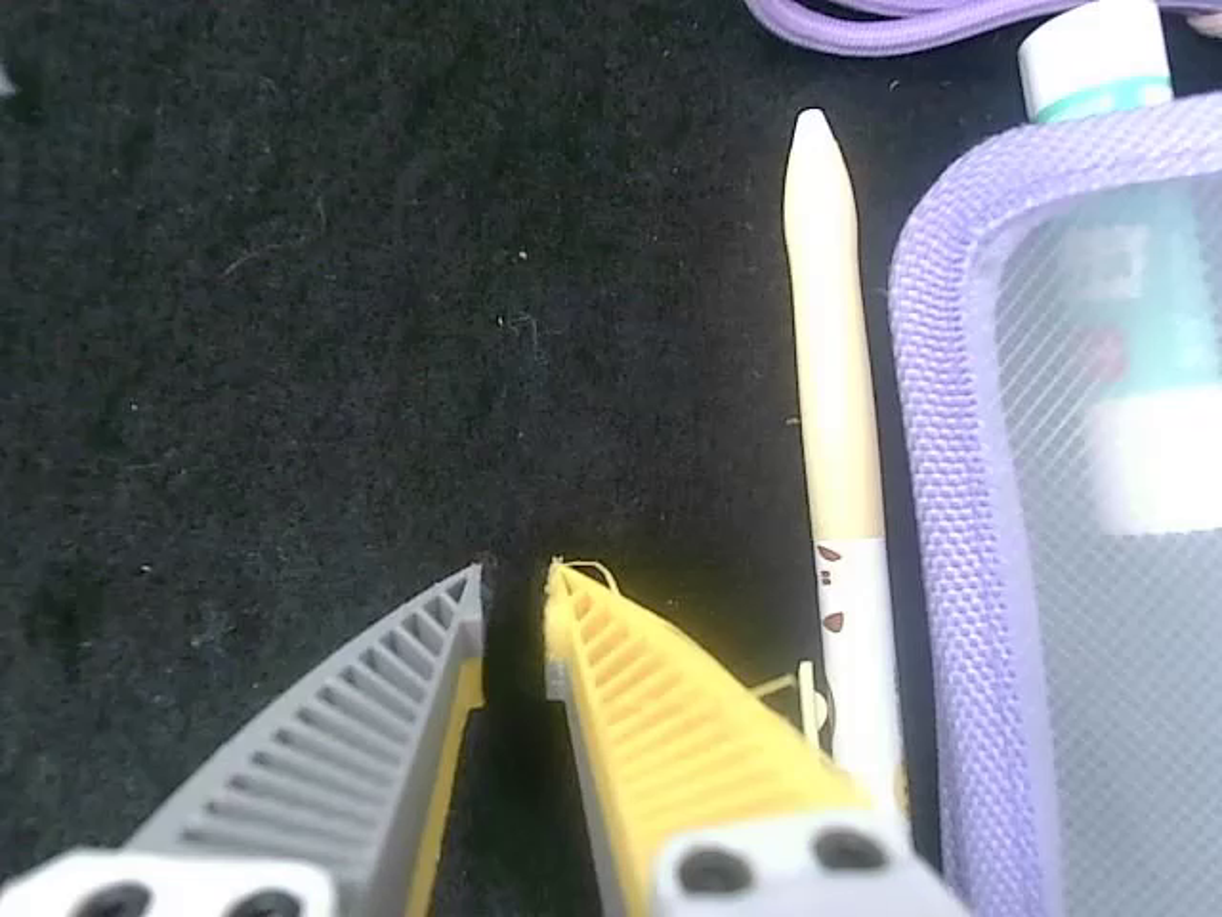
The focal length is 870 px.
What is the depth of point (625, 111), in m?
0.157
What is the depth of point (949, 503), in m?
0.143
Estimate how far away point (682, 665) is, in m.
0.107
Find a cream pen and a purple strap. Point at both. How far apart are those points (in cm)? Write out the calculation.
Cream pen: at (835, 383), depth ≈ 14.6 cm
Purple strap: at (869, 37), depth ≈ 15.5 cm
Offset across the image ≈ 6.3 cm
Depth offset = 15.5 - 14.6 = 0.9 cm
Distance = √(offset across the image² + depth offset²) = √(6.3² + 0.9²) = 6.4 cm
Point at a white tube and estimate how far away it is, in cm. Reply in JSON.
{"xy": [1093, 65], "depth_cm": 14.7}
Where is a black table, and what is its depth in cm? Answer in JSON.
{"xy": [289, 287], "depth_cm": 15.2}
